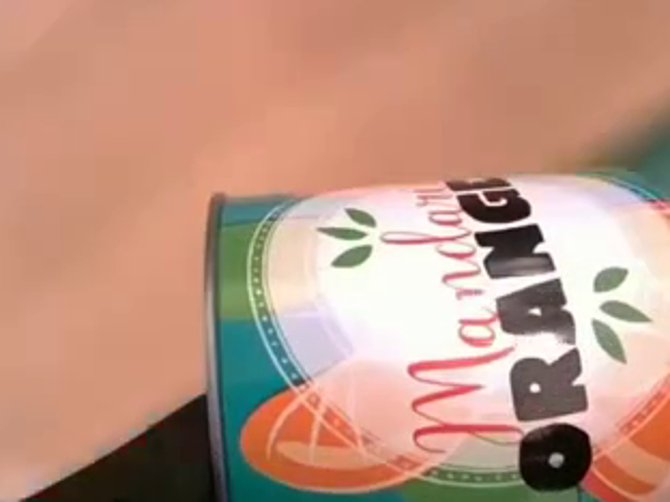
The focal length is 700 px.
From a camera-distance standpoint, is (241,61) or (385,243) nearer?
(385,243)

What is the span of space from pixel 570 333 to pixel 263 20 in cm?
17.5

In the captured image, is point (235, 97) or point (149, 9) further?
point (149, 9)

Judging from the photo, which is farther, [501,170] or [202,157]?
[202,157]

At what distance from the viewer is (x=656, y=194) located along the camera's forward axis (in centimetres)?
9.1

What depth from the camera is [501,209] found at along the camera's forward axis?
87mm

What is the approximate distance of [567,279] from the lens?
0.258 ft

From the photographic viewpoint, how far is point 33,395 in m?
0.243

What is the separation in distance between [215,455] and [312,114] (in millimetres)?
150

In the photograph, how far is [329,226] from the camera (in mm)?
85

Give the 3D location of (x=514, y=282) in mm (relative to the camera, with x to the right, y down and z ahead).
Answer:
(20, 4, 79)

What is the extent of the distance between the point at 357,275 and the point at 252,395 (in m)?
0.017

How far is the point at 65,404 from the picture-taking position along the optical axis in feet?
0.773

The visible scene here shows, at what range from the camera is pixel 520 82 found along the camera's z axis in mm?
179

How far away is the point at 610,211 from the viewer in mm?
87

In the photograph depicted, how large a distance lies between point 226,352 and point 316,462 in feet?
0.049

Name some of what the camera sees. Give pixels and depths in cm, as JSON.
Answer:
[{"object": "mandarin orange can", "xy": [471, 408], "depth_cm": 7.3}]

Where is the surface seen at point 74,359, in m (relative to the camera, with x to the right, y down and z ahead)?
(-0.082, 0.035, 0.237)
